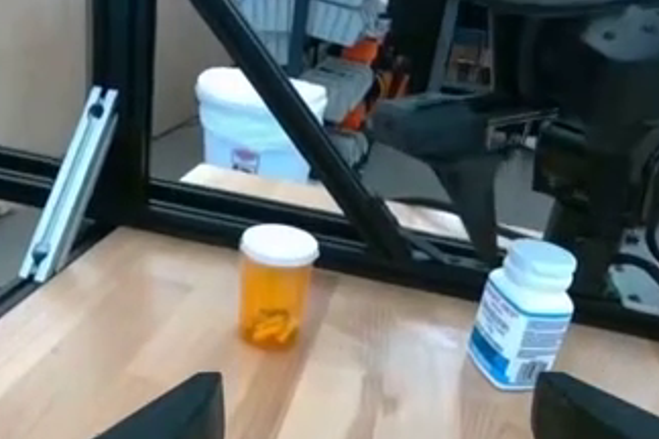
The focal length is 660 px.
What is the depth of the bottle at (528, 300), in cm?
39.5
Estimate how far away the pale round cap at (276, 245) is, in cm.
39.4
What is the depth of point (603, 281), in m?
0.483
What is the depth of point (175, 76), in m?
3.204
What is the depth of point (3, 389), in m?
0.335
